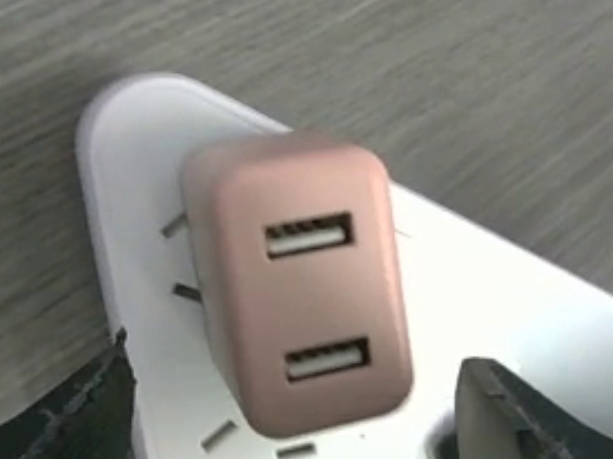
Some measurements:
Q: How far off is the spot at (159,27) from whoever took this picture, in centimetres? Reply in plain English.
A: The depth of the spot at (159,27) is 19.3 centimetres.
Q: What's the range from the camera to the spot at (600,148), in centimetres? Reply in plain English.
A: The spot at (600,148) has a depth from the camera of 30.2 centimetres.
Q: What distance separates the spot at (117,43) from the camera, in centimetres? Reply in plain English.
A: From where the picture was taken, the spot at (117,43) is about 18.7 centimetres away.
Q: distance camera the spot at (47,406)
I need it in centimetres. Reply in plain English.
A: From the lens, the spot at (47,406) is about 11.4 centimetres away.
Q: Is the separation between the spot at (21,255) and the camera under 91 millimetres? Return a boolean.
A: false
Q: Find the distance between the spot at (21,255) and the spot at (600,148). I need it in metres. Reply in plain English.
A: The distance of the spot at (21,255) from the spot at (600,148) is about 0.206 metres.
